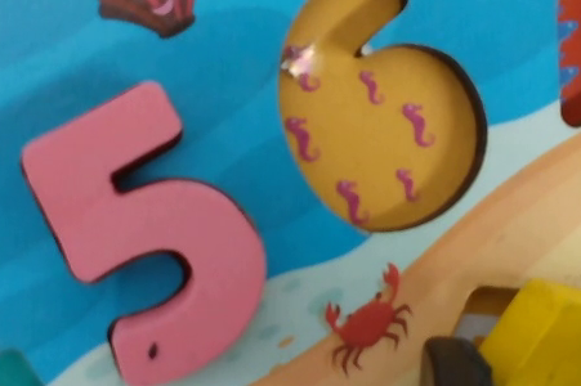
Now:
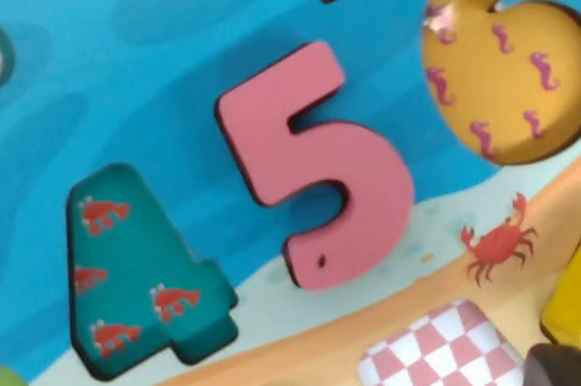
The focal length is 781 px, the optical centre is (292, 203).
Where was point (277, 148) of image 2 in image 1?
[99, 211]
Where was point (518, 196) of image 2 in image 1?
[390, 267]
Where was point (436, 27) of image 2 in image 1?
[296, 71]
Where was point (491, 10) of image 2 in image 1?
[358, 54]
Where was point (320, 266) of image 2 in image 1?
[151, 357]
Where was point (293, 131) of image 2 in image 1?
[118, 191]
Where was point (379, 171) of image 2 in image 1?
[226, 240]
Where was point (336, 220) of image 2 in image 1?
[175, 299]
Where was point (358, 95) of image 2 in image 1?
[203, 148]
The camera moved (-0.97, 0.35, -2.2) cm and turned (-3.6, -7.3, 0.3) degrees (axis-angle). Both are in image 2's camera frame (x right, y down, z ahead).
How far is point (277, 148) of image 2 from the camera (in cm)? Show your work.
Same point in image 1: (99, 211)
Lens distortion: small
With the camera's turn undone = (99, 211) rotated by (3.6, 7.3, -0.3) degrees = (202, 163)
Shift in x = 202 − 277 = -75 px
Pixels from centre = 202 − 292 = -90 px
Depth = (focal length × move right − pixels from centre × move ahead) ÷ shift = (781 × (-0.97) − (-90) × (-2.2)) ÷ (-75) = (-757.57 − 198) ÷ (-75) = -955.57 ÷ (-75) = 12.7 cm
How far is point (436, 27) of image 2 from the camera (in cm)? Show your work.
Same point in image 1: (296, 71)
Lens distortion: small
With the camera's turn undone = (296, 71) rotated by (3.6, 7.3, -0.3) degrees = (396, 18)
Shift in x = 396 − 436 = -40 px
Pixels from centre = 396 − 292 = 104 px
Depth = (focal length × move right − pixels from centre × move ahead) ÷ shift = (781 × (-0.97) − 104 × (-2.2)) ÷ (-40) = (-757.57 − (-228.8)) ÷ (-40) = -528.77 ÷ (-40) = 13.2 cm
